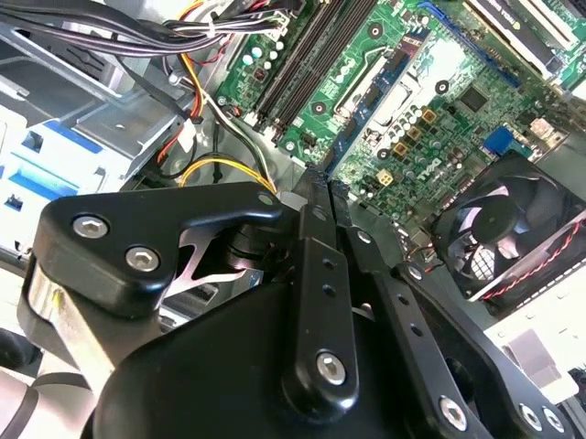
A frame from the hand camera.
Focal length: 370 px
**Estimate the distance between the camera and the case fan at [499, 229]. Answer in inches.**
10 inches

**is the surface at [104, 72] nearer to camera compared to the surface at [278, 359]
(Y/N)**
N

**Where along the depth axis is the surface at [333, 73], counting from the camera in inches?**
12 inches

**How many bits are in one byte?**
Eight bits

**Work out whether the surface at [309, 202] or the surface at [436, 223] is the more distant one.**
The surface at [436, 223]

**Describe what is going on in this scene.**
A black robot gripper with silver screws reaches over the inside of an open computer. A green circuit board and a black fan are visible beyond it, and bundles of coloured wires run across the upper left.

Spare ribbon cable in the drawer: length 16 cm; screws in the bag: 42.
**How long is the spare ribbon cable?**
The spare ribbon cable is 16 cm long.

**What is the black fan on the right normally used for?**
It moves air through the computer to keep its parts cool.

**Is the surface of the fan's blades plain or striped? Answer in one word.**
Plain

